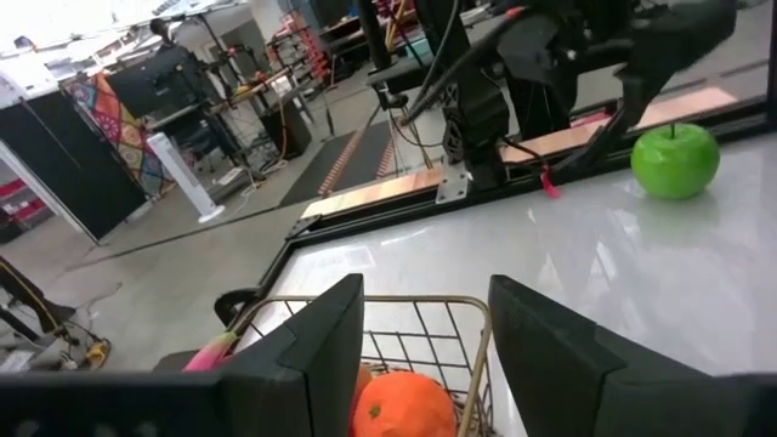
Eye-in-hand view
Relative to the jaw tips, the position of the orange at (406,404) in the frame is lower.
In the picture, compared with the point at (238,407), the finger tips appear higher.
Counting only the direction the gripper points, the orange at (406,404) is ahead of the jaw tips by 4.4 inches.
